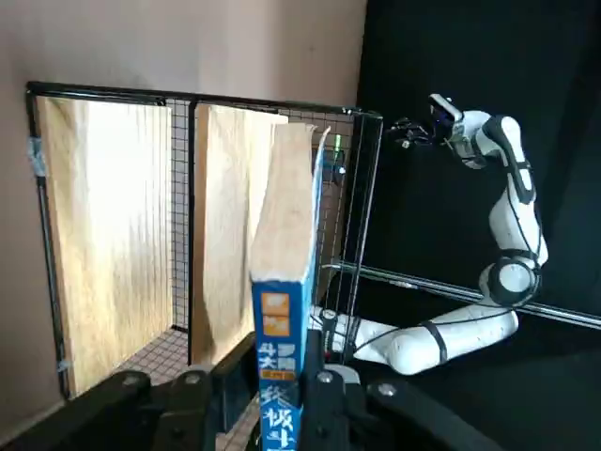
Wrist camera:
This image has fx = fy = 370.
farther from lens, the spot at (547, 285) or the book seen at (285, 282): the spot at (547, 285)
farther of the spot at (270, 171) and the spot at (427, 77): the spot at (427, 77)
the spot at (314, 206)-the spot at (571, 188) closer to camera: the spot at (314, 206)
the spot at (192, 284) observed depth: 26.0cm
